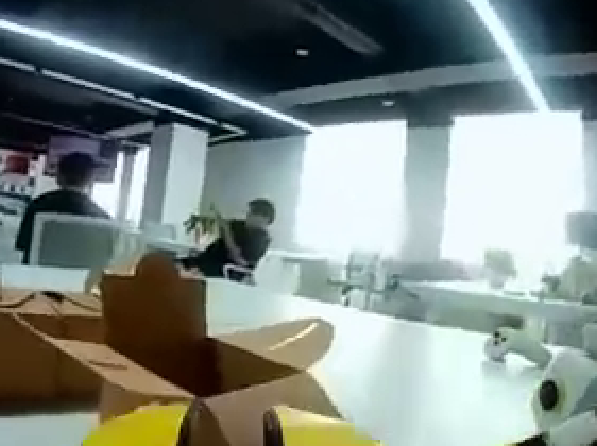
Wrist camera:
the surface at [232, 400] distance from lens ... 0.2 m
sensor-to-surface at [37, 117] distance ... 5.0 m
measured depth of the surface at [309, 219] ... 5.6 m
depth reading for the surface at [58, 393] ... 0.3 m
